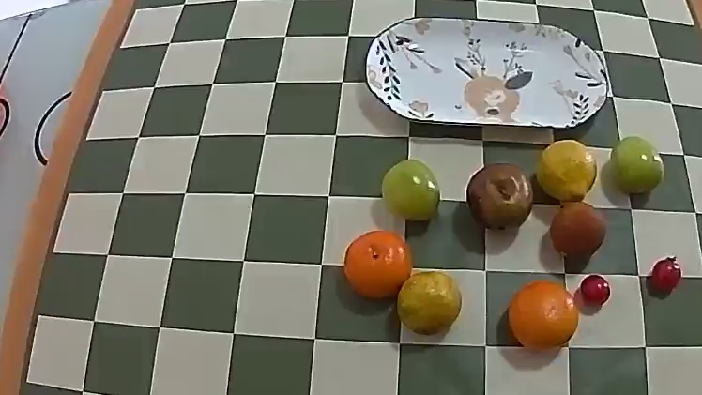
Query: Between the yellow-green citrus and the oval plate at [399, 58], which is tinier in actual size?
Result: the yellow-green citrus
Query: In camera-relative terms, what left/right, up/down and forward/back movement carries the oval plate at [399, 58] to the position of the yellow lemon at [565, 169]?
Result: right by 6.4 inches, then down by 5.8 inches, then back by 4.4 inches
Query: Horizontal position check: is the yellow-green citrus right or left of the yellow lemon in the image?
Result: left
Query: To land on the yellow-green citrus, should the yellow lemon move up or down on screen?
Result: down
